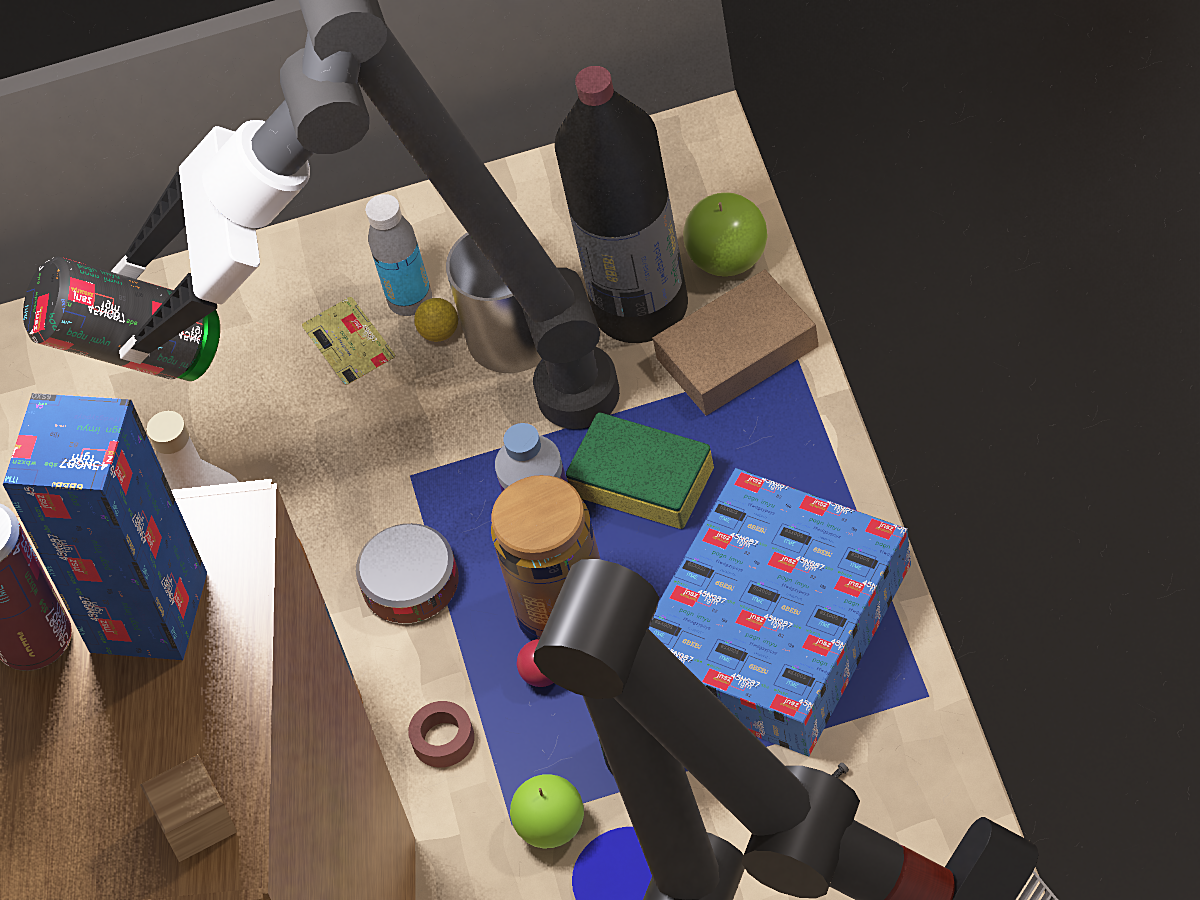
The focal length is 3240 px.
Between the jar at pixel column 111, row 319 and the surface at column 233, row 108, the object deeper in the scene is the surface at column 233, row 108.
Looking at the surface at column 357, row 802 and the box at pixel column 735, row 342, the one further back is the box at pixel column 735, row 342.
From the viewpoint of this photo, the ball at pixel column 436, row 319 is 2.91 m away.
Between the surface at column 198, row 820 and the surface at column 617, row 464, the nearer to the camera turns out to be the surface at column 198, row 820.
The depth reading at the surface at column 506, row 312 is 2.84 m.
